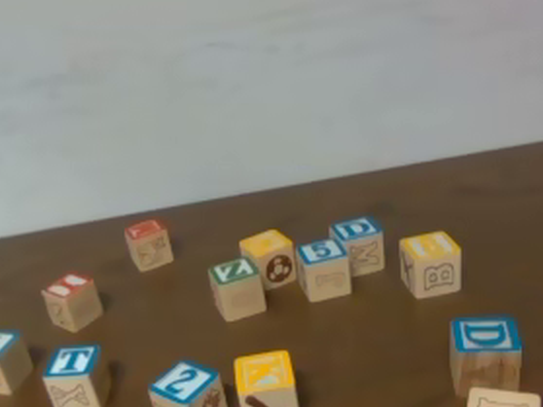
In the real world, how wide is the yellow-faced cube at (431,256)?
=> Best guess: 3.7 cm.
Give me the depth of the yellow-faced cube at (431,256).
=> It's roughly 40.0 cm from the lens.
